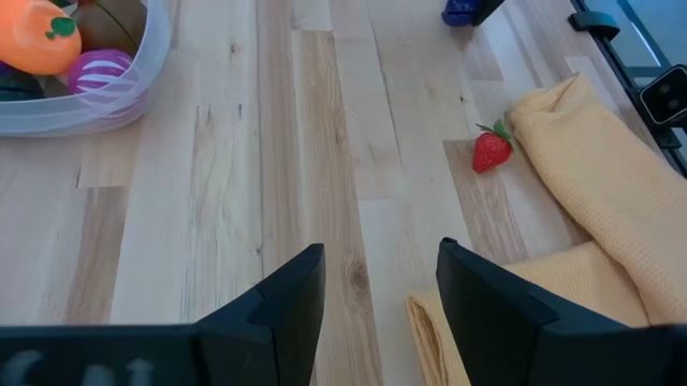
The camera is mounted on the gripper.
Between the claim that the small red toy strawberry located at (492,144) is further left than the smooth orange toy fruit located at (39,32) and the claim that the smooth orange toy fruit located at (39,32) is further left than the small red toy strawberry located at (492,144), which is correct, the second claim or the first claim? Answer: the second claim
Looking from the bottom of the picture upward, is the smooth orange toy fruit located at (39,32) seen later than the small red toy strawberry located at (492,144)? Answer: yes
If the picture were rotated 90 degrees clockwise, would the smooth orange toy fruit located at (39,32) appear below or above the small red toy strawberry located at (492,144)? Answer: above
